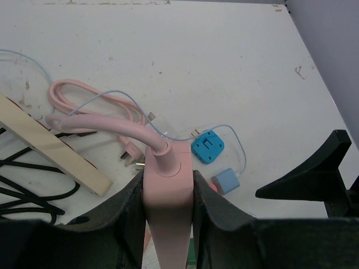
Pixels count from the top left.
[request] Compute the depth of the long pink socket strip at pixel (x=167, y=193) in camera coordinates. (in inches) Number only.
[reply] 4
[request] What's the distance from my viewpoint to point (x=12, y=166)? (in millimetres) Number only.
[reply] 341
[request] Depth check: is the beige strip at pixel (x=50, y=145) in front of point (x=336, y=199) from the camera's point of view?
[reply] no
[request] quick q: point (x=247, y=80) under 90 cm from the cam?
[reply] yes
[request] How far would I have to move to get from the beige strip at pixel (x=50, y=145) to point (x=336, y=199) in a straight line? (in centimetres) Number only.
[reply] 37
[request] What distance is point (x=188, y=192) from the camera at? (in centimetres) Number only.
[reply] 11
